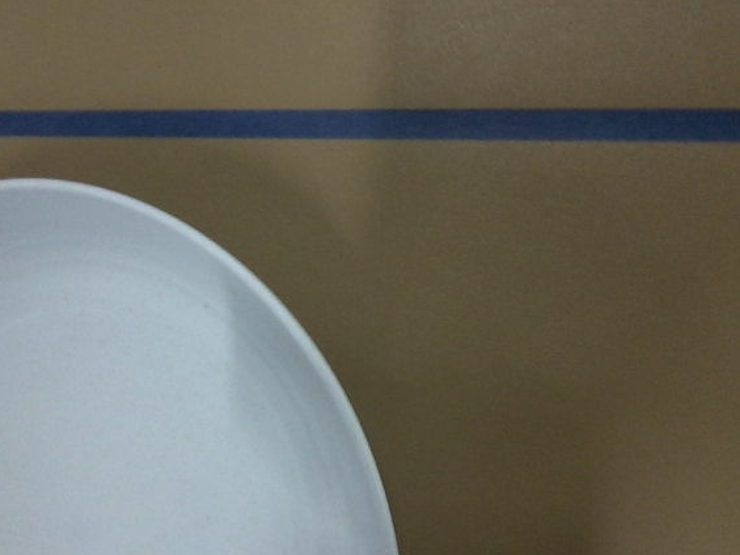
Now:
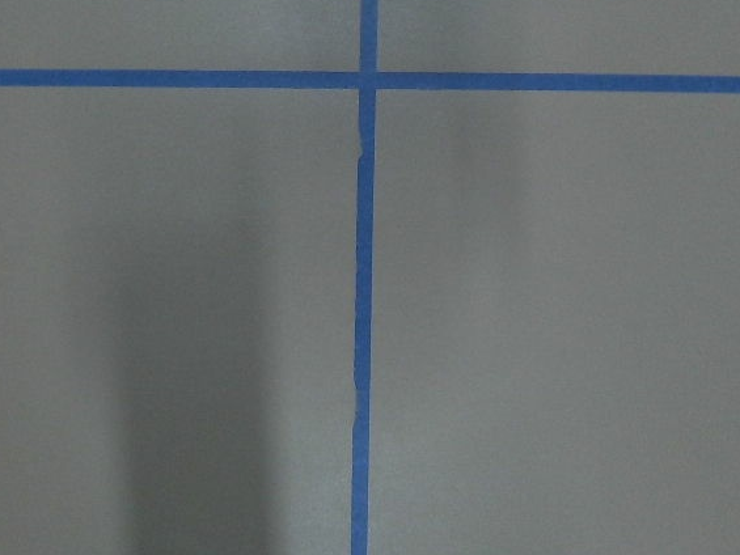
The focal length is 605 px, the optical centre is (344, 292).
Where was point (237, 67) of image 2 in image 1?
[667, 101]
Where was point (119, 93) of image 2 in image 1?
[435, 151]
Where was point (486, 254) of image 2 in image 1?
out of view
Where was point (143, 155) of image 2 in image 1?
[473, 263]
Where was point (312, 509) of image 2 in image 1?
out of view
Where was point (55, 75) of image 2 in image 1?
[324, 119]
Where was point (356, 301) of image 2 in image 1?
out of view
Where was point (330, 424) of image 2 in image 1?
out of view
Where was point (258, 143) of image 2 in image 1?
[701, 248]
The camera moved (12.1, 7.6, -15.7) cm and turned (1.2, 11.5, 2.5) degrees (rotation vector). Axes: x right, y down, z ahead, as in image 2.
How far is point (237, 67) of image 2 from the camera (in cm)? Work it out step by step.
Match in image 1: (667, 101)
Lens distortion: small
With the camera's turn undone = (667, 101) rotated by (-1.2, -11.5, -2.5) degrees = (516, 119)
Shift in x = 516 − 237 = 279 px
Pixels from centre = 516 − 344 = 172 px
Depth = (focal length × move right − pixels from centre × move ahead) / shift = (605 × 12.1 − 172 × (-15.7)) / 279 = (7320.5 − (-2700.4)) / 279 = 10020.9 / 279 = 35.9 cm
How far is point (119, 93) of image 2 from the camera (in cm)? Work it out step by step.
Match in image 1: (435, 151)
Lens distortion: small
With the camera's turn undone = (435, 151) rotated by (-1.2, -11.5, -2.5) degrees = (307, 164)
Shift in x = 307 − 119 = 188 px
Pixels from centre = 307 − 344 = -37 px
Depth = (focal length × move right − pixels from centre × move ahead) / shift = (605 × 12.1 − (-37) × (-15.7)) / 188 = (7320.5 − 580.9) / 188 = 6739.6 / 188 = 35.8 cm
